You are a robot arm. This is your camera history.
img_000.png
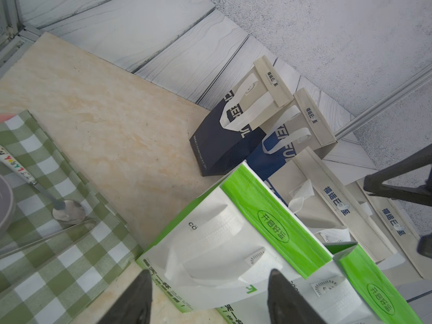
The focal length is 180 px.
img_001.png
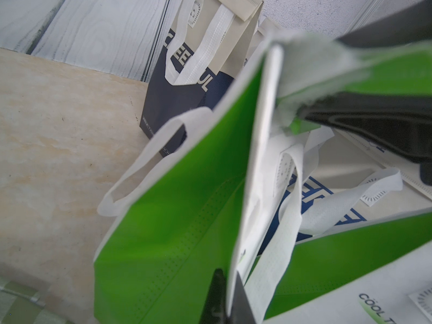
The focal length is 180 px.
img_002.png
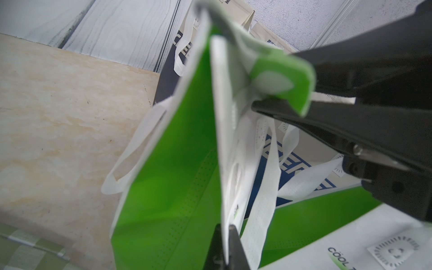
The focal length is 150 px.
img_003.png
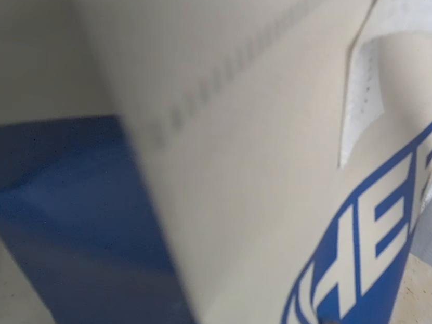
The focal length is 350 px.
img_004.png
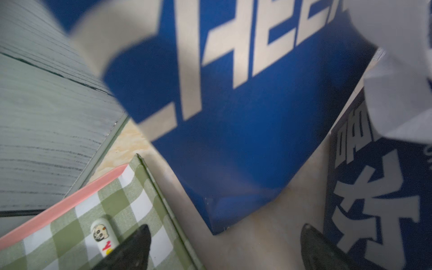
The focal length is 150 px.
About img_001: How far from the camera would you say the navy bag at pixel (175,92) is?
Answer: About 276 mm
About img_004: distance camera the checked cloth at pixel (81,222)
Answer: About 154 mm
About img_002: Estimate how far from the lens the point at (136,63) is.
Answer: About 452 mm
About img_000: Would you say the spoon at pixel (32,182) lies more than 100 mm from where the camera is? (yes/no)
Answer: Yes
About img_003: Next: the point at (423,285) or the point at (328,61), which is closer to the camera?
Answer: The point at (328,61)
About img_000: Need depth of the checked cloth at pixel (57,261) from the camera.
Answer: About 231 mm
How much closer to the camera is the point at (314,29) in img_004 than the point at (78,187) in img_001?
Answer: 191 mm
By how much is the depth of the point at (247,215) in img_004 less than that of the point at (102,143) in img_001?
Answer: 170 mm
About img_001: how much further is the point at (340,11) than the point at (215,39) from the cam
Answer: About 388 mm
